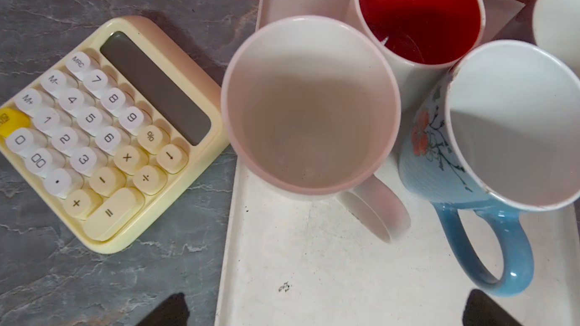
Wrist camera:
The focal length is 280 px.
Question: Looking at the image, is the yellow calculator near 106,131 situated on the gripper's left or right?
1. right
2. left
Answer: 2. left

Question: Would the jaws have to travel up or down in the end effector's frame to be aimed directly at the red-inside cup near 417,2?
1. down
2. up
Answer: 2. up

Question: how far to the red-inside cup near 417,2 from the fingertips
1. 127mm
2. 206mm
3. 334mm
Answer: 2. 206mm

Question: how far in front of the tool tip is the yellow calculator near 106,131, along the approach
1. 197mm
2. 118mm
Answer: 2. 118mm

